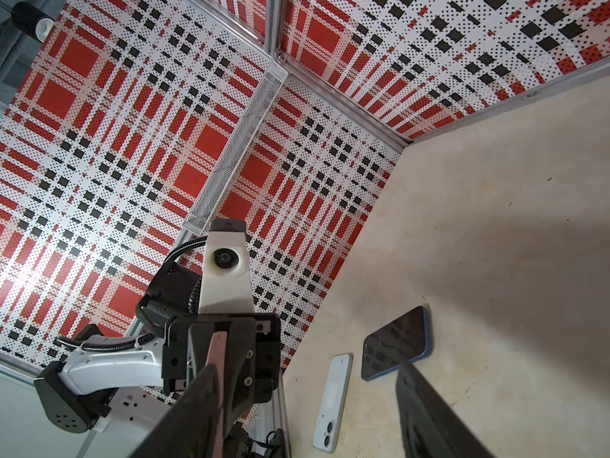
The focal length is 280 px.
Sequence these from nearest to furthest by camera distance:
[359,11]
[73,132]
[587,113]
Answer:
[587,113]
[359,11]
[73,132]

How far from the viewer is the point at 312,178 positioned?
32.35 inches

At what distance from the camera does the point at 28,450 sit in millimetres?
778

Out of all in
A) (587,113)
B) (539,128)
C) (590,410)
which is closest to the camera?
(590,410)

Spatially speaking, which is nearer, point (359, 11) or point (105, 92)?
point (359, 11)

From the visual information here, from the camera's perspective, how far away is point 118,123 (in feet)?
2.380

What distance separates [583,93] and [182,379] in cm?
54.3

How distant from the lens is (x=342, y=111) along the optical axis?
0.813 m

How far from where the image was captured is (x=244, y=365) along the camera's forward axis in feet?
0.735

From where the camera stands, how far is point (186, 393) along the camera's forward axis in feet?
0.252

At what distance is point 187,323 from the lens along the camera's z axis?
0.768 ft

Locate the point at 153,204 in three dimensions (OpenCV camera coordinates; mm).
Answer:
(-416, -63, 756)

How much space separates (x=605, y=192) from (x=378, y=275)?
14.26 inches

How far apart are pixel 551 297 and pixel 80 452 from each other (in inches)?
45.66

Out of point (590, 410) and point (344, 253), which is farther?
point (344, 253)

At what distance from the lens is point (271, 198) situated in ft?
2.647

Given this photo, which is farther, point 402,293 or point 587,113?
point 402,293

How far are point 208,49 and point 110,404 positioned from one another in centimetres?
77.9

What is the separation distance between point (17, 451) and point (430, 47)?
54.36 inches

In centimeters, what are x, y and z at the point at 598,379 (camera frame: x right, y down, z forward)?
(22.2, 10.7, 21.3)

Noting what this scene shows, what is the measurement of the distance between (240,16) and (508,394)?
87.2cm

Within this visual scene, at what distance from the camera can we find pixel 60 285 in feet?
2.425

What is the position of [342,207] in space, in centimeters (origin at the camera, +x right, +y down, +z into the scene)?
(11.4, -6.1, 84.3)
